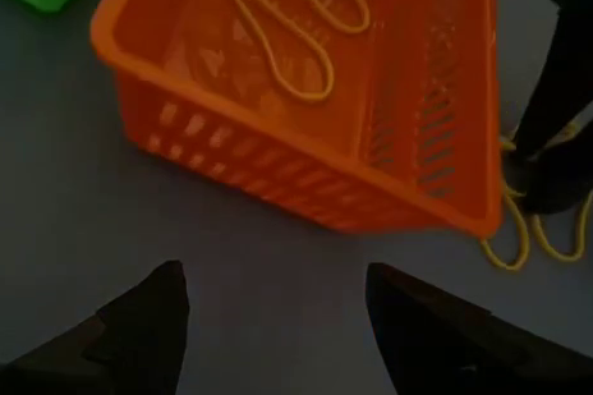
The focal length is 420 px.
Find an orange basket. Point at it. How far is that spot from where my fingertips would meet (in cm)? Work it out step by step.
Where the fingertips would meet: pixel (281, 284), depth: about 11.0 cm
Orange basket: pixel (409, 101), depth: about 16.2 cm
Ahead = object depth - fingertip depth = 16.2 - 11.0 = 5.2 cm
Right of the fingertips: about 5.5 cm
Down from the fingertips: about -6.2 cm
Total distance = sqrt(ahead^2 + right^2 + down^2) = sqrt(5.2^2 + 5.5^2 + (-6.2)^2) = 9.8 cm
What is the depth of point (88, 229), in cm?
12.9
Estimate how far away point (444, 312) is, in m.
0.08
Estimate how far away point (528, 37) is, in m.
0.27
